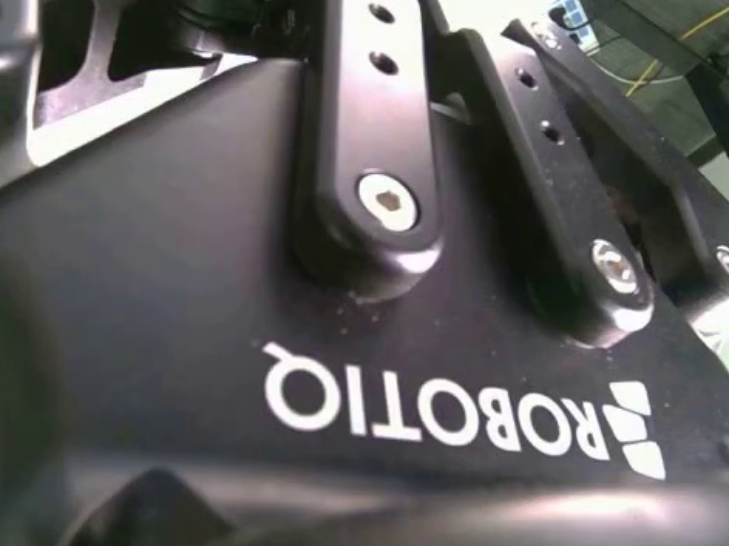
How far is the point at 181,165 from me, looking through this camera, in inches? 3.0 in
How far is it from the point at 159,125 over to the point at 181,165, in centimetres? 0.7 cm
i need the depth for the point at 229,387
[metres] 0.062 m
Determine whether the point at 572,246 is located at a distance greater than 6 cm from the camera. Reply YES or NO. YES
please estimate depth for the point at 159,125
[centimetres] 8.0 cm
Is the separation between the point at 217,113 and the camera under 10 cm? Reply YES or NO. YES
